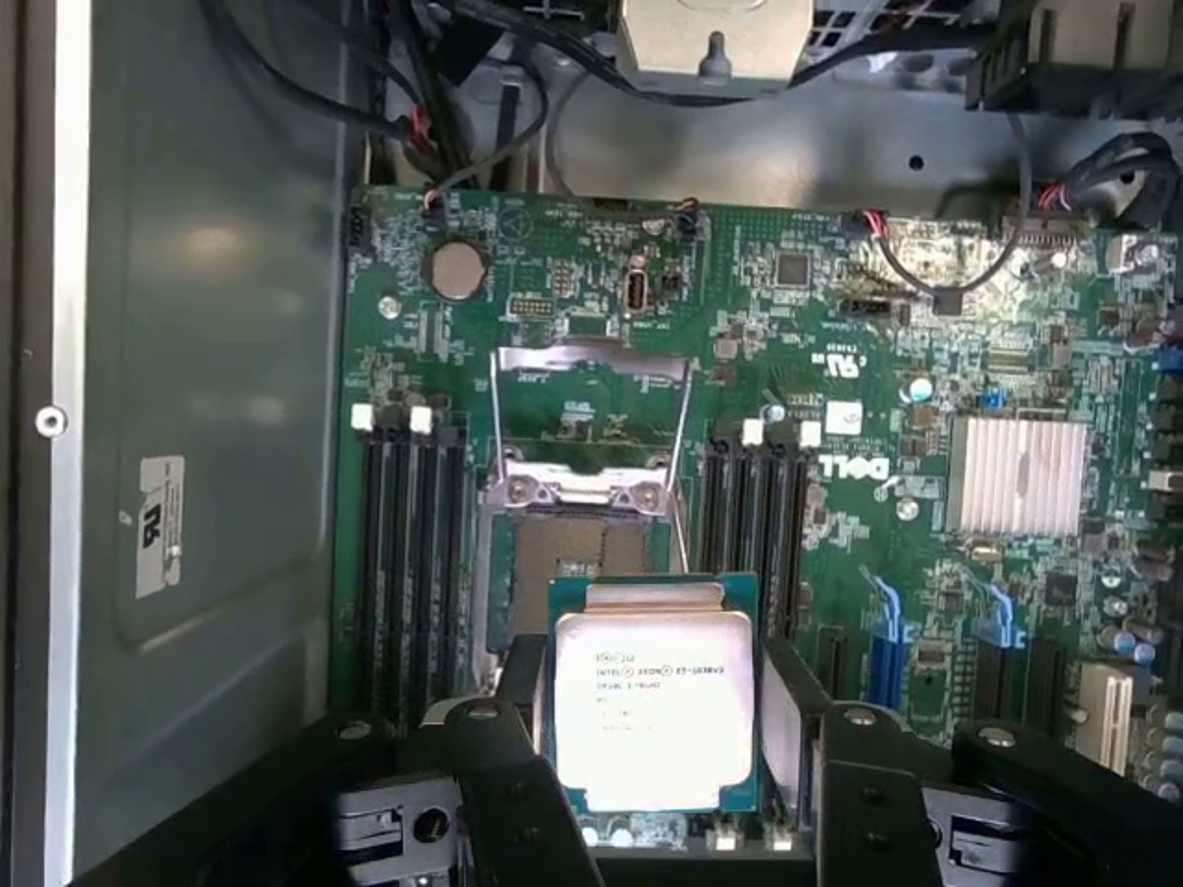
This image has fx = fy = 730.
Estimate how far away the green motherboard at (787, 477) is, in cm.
27.1
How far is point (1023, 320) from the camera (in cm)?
26.5
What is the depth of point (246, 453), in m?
0.20
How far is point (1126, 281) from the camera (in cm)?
26.3
